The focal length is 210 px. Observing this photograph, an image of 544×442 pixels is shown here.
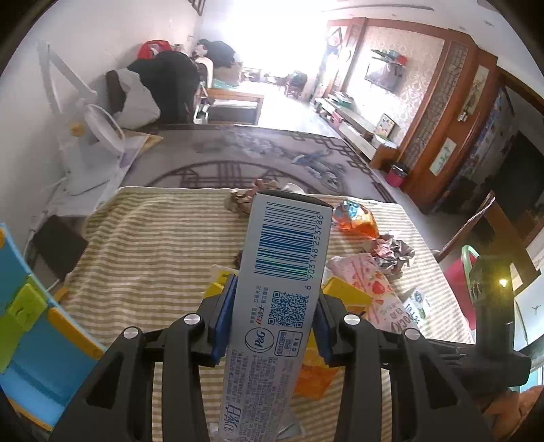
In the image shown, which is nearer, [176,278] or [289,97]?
[176,278]

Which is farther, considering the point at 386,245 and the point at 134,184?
the point at 134,184

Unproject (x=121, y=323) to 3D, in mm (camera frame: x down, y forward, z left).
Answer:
(115, 186, 183)

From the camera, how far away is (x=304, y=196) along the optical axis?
9.0cm

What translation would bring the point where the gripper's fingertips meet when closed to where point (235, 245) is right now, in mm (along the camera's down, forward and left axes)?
(-11, 178, 54)

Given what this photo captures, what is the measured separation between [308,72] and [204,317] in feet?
17.505

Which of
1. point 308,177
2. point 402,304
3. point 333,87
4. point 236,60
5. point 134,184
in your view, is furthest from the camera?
point 333,87

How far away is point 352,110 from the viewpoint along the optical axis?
120.90 inches

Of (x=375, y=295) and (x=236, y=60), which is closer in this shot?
(x=375, y=295)

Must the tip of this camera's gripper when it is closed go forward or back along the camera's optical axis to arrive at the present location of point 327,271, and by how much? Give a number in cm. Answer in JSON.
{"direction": "forward", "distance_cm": 12.5}

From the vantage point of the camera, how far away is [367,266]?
0.284m

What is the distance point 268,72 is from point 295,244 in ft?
18.288

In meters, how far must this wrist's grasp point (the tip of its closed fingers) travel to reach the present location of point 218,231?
0.208

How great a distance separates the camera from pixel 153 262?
0.255 metres

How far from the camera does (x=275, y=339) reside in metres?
0.085

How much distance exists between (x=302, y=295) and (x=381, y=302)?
0.679 ft

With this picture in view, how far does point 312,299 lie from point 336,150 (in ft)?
2.177

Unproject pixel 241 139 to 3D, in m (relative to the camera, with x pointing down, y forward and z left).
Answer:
(-0.251, 0.546, 0.087)

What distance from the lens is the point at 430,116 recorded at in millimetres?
1650

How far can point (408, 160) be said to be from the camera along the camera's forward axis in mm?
2135

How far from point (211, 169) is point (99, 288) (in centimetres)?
32.3

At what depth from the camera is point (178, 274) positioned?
0.256m

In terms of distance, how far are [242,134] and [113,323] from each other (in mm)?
564

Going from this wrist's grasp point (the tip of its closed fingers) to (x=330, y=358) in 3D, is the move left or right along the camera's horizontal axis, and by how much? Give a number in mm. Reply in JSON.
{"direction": "right", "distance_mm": 21}

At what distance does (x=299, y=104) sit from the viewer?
382.6 centimetres

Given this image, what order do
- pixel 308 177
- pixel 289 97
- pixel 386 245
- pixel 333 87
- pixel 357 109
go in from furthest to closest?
pixel 289 97, pixel 333 87, pixel 357 109, pixel 308 177, pixel 386 245

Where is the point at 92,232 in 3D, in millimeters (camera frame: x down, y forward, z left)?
(5, 242, 286)
